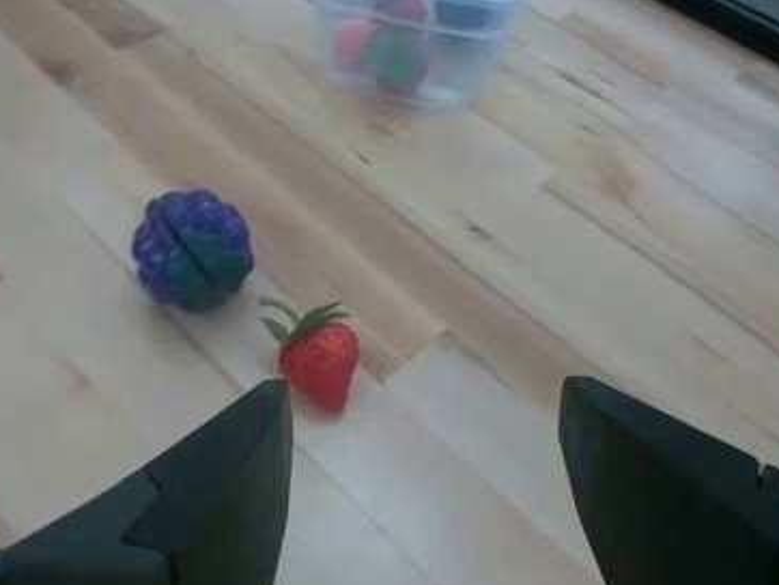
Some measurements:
With x counting up from the image's left edge, would assigning the grapes at pixel column 192, row 248's x to the strawberry at pixel column 319, row 360 by mistake give an x that is too small or too large?
too small
Suppose the picture is drawn on a screen starting at its bottom row. Which shows up first, the grapes at pixel column 192, row 248 or the strawberry at pixel column 319, row 360?
the strawberry
Making a two-panel strip of the strawberry at pixel column 319, row 360 and the grapes at pixel column 192, row 248 arranged as they are in the photo, which panel goes on the right, the strawberry at pixel column 319, row 360 or the grapes at pixel column 192, row 248?
the strawberry
